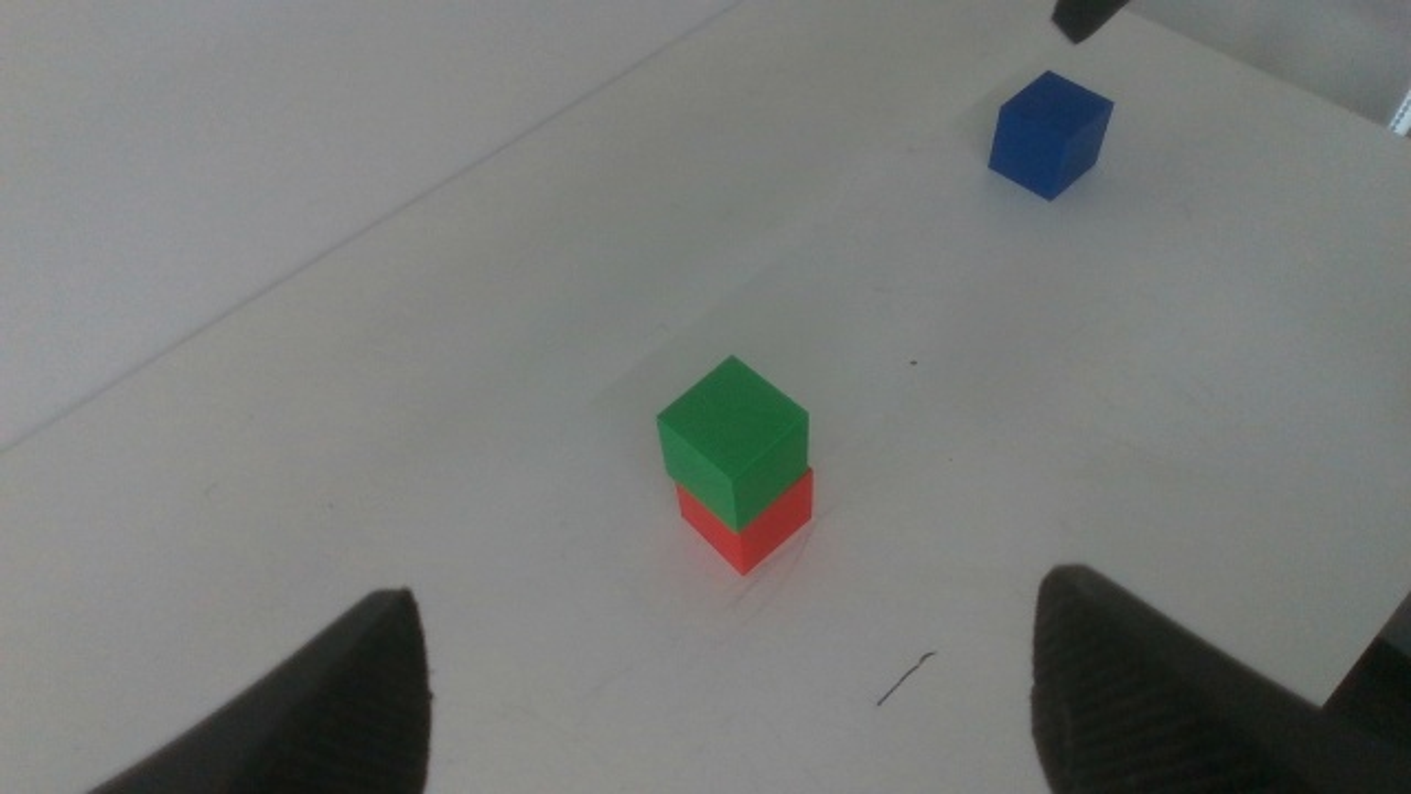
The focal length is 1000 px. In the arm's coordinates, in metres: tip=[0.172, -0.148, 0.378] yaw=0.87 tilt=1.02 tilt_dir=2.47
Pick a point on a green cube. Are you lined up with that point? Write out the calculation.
Green cube: pixel (733, 428)
Going straight down, the gripper lands: below the image
Error right in the image ≈ -0.007 m
Error up in the image ≈ 0.216 m
Image right, in the arm's axes = (cos(yaw), sin(yaw)) = (cos(0.87), sin(0.87)) = (0.645, 0.764)
Image up, in the arm's axes = (-sin(yaw), cos(yaw)) = (-0.764, 0.645)
Move = error right × image right + error up × image up = -0.007 × (0.645, 0.764) + 0.216 × (-0.764, 0.645) = (-0.170, 0.134) m
Target = tip + move = (0.172, -0.148) + (-0.170, 0.134) = (0.002, -0.014) m
Length of the move = √((-0.170)² + 0.134²) = 0.216 m
Lined up (within 0.02 m)? 0.216 ≥ 0.02, so no
